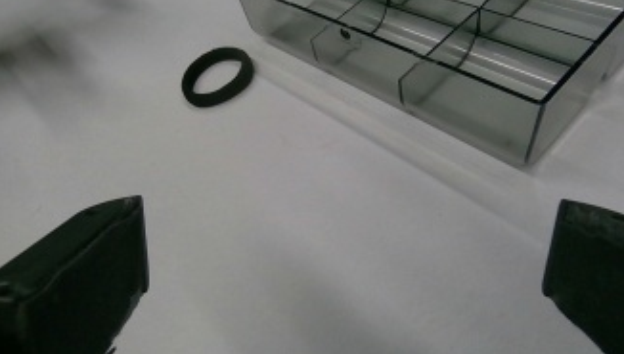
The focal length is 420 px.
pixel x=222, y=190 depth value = 8.2 in
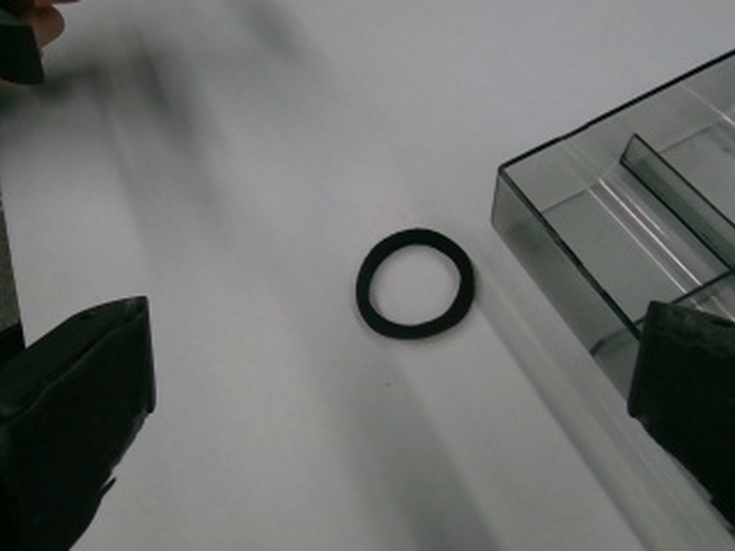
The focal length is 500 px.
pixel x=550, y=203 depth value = 8.1 in
